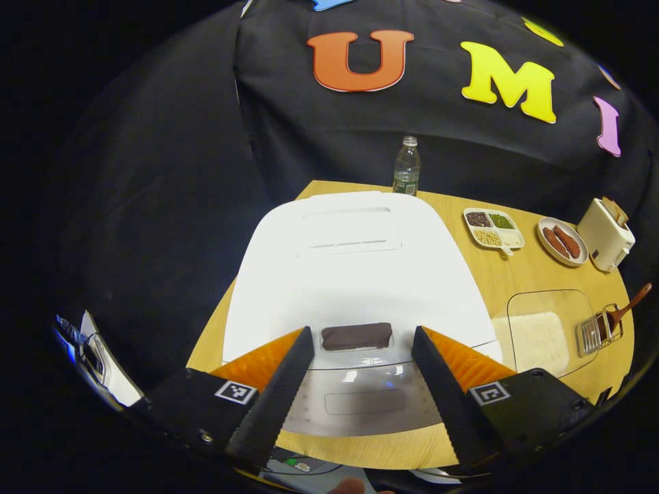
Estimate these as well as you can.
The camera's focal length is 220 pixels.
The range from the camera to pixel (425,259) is 18.3 centimetres.
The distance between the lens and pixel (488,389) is 5.3 centimetres.
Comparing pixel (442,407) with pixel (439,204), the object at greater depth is pixel (439,204).
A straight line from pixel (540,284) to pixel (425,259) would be 34.9 centimetres long.
